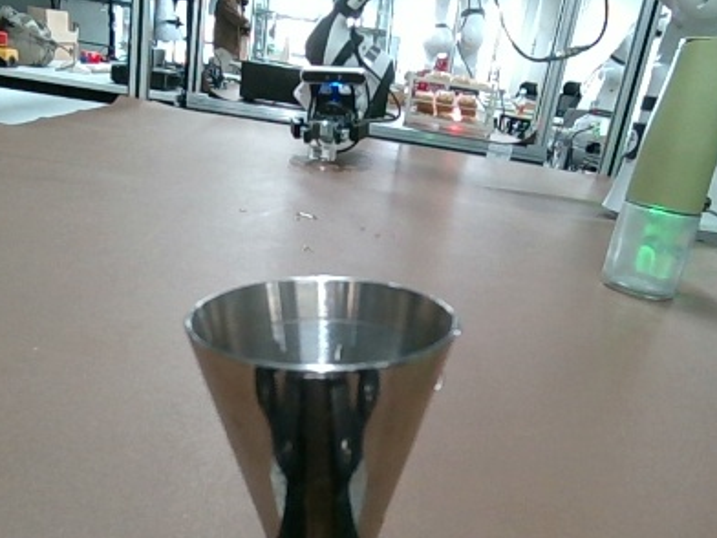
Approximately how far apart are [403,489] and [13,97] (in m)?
1.519

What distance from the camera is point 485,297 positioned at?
59.4 centimetres

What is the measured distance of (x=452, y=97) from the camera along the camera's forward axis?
2630mm

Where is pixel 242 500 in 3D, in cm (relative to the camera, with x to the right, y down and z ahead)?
(-4.5, 8.9, 26.5)

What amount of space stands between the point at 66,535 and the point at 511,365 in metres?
0.296

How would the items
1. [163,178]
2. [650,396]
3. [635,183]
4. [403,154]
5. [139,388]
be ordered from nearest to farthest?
[139,388], [650,396], [635,183], [163,178], [403,154]

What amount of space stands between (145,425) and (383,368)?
22.4 cm

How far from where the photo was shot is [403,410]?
0.120 m

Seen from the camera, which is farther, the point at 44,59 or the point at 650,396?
the point at 44,59

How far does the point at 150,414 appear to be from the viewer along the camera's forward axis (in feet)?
1.047

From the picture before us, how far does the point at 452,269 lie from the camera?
2.185 ft

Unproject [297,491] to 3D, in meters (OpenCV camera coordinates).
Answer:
(-0.011, 0.038, 0.119)

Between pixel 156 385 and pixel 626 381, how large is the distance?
0.294m

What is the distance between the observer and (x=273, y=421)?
4.47 inches

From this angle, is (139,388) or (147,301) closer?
(139,388)

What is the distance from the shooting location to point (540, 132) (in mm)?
2418

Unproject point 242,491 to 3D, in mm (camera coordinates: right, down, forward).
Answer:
(-46, 87, 272)

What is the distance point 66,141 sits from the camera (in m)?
1.030

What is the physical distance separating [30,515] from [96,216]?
45.0 cm

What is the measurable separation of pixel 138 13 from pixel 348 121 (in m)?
0.707

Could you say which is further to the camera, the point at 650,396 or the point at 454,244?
the point at 454,244

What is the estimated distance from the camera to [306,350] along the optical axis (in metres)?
0.146

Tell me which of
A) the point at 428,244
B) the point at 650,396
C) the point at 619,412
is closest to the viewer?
the point at 619,412
